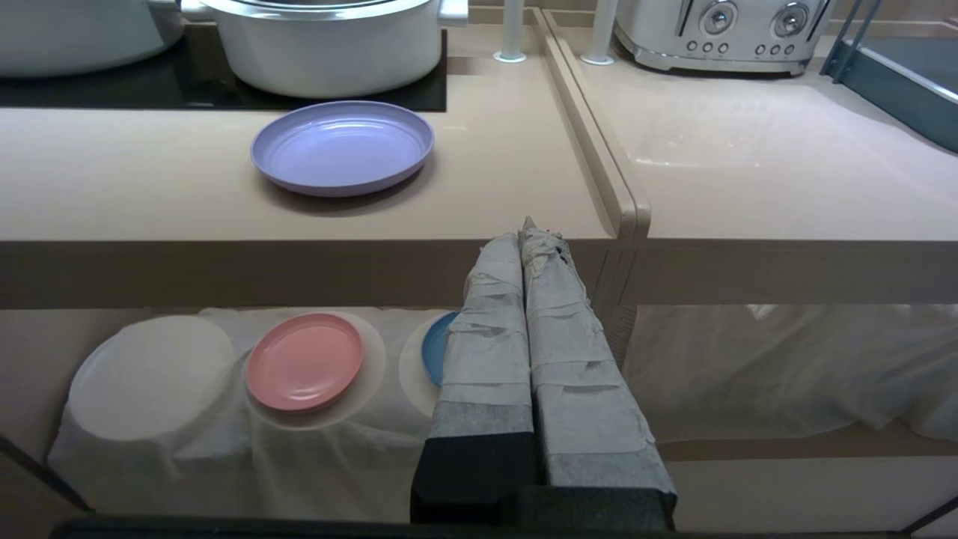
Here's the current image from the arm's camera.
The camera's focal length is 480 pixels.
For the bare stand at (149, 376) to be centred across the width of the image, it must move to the right.
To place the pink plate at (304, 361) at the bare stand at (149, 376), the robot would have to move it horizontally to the left in the image.
